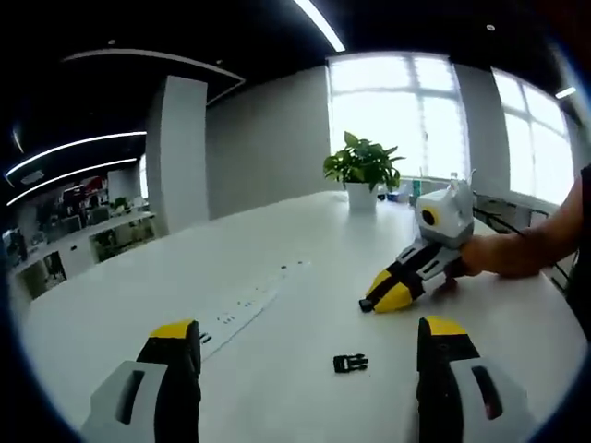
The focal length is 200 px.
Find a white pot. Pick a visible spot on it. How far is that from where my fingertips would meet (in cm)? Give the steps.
Where the fingertips would meet: pixel (301, 308), depth ≈ 12.4 cm
White pot: pixel (362, 198), depth ≈ 85.0 cm
Forward = object depth - fingertip depth = 85.0 - 12.4 = 72.6 cm
Right of the fingertips ≈ 26.3 cm
Down from the fingertips ≈ -20.3 cm
Straight-line distance = √(forward² + right² + down²) = √(72.6² + 26.3² + (-20.3)²) = 79.8 cm
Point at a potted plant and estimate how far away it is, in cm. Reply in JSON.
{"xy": [364, 166], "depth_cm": 76.9}
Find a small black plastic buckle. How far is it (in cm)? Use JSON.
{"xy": [345, 364], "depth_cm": 15.2}
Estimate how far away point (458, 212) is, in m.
0.189
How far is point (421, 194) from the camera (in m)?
0.708
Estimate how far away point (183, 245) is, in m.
0.500
